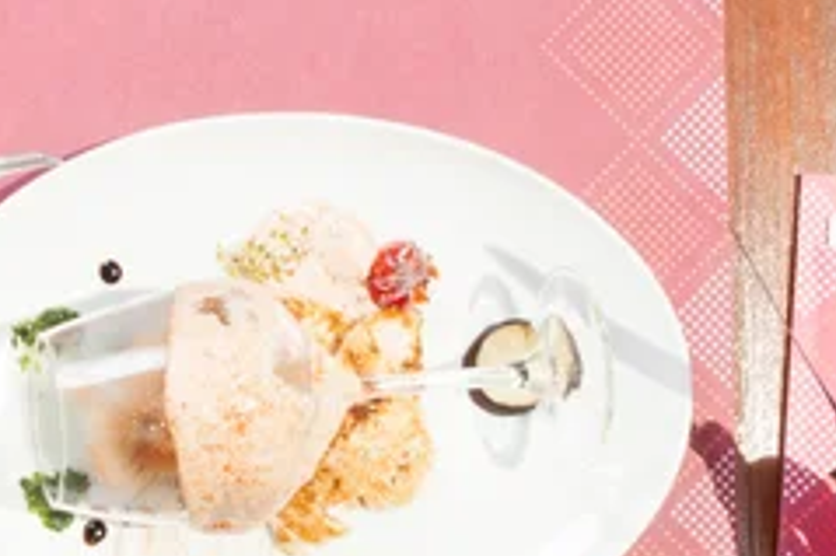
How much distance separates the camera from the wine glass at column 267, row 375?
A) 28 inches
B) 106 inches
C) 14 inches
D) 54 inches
A
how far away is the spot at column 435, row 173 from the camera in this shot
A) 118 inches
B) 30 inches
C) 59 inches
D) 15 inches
B
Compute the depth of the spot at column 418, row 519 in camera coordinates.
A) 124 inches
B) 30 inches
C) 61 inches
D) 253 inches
B
